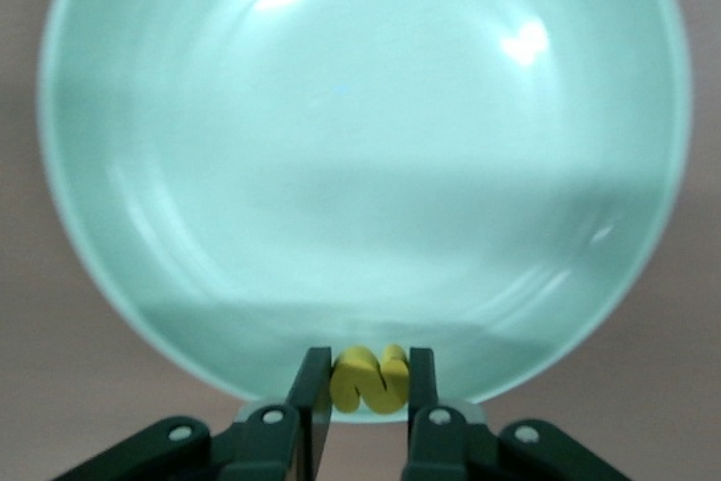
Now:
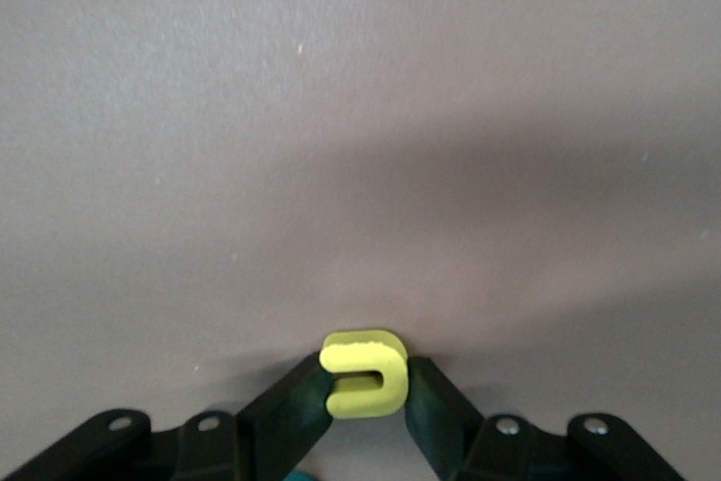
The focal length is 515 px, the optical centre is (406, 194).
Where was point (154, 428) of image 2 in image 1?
on the gripper
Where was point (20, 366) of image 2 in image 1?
out of view
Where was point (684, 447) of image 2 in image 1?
out of view
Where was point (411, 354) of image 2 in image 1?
on the gripper
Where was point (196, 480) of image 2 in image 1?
on the gripper
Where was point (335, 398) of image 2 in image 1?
moved
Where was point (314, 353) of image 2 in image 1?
on the gripper
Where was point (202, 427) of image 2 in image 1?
on the gripper
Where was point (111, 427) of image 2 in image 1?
on the gripper
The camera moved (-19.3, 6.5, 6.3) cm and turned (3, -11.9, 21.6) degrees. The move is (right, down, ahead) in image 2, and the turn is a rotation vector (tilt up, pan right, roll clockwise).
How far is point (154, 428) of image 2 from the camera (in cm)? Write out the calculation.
Same point in image 1: it moves with the camera, so can't triangulate
Depth ≈ 15.8 cm
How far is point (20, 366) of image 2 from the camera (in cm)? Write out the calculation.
Same point in image 1: out of view, so can't triangulate
Depth ≈ 15.7 cm
